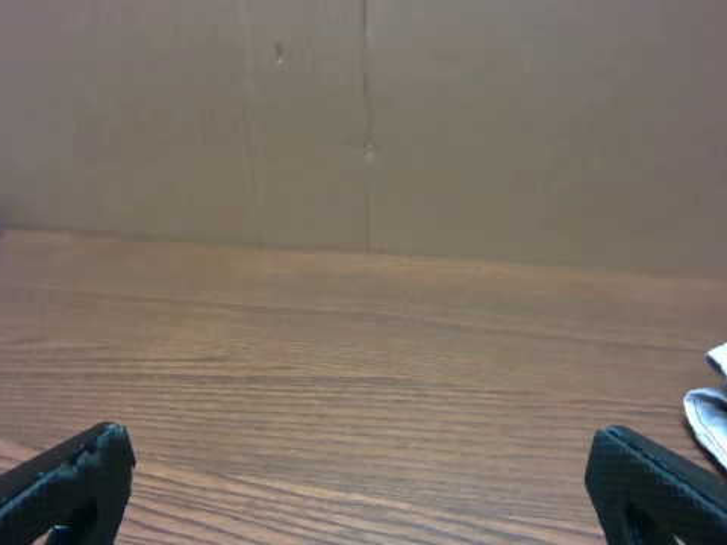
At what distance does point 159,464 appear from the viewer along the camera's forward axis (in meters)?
0.329

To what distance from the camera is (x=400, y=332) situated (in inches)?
18.61

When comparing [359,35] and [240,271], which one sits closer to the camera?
[359,35]

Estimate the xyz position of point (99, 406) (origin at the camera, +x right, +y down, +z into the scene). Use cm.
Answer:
(-20.7, 10.5, 38.0)

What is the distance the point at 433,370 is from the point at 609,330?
0.612 ft

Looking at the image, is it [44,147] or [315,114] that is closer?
[315,114]

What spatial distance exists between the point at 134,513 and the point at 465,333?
30.7 centimetres

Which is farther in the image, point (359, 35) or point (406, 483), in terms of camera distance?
point (359, 35)

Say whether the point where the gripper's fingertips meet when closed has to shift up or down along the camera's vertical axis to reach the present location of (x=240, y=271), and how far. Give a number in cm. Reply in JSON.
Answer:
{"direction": "up", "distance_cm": 3.5}

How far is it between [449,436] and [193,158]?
0.478 metres

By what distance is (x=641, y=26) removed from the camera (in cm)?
48.8

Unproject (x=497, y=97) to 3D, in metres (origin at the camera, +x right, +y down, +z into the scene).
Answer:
(0.147, -0.192, 0.539)

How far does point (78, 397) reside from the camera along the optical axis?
1.278 ft

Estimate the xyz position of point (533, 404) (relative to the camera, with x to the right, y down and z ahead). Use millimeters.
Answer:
(132, 102, 380)

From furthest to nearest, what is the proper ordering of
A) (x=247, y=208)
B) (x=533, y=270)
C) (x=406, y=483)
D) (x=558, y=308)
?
(x=247, y=208) > (x=533, y=270) > (x=558, y=308) > (x=406, y=483)

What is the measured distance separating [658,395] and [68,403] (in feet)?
1.521

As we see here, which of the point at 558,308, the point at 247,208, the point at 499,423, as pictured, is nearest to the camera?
the point at 499,423

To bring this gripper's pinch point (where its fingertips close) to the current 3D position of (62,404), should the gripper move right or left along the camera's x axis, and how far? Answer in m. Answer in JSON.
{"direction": "left", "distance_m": 0.234}

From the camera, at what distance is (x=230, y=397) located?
1.276 ft

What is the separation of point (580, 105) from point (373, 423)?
0.405 meters

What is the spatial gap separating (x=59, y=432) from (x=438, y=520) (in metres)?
0.276

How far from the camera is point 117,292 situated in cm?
55.0

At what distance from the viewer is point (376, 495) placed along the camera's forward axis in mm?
306

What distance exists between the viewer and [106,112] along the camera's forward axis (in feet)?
2.053

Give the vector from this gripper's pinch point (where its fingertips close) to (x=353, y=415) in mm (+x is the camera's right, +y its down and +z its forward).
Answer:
(-6, 73, 276)

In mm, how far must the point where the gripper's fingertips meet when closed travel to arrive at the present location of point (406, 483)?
243

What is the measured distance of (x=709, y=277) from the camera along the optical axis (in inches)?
22.54
